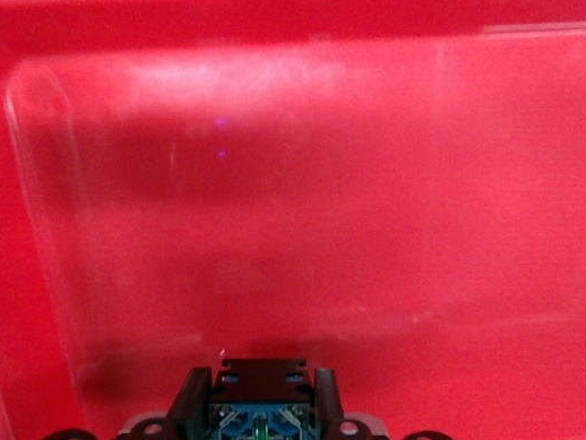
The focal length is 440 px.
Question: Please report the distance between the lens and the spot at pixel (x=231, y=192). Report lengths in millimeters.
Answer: About 157mm.

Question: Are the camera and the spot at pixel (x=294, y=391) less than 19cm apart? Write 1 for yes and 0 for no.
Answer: 1

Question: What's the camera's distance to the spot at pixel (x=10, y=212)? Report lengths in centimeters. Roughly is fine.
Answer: About 14cm.

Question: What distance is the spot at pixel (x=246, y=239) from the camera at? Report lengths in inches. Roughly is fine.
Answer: About 6in.

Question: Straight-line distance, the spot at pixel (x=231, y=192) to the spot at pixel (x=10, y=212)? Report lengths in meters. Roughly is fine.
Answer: About 0.07m.

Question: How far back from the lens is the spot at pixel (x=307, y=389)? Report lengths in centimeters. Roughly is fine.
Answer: About 15cm.

